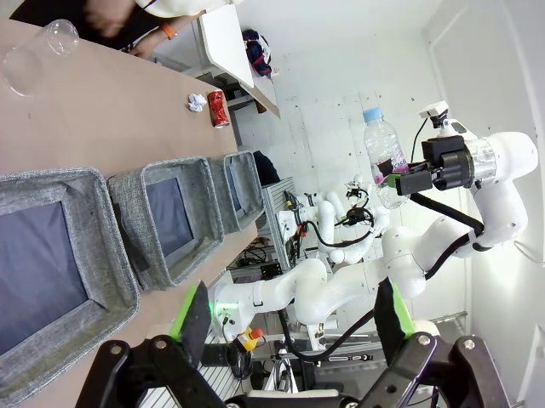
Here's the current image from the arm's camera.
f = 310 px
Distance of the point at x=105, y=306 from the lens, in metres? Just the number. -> 0.41
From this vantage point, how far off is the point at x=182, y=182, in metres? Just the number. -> 0.73
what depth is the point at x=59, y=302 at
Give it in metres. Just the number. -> 0.34
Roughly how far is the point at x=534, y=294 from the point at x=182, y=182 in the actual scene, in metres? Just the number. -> 2.63
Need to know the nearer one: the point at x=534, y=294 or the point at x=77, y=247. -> point at x=77, y=247
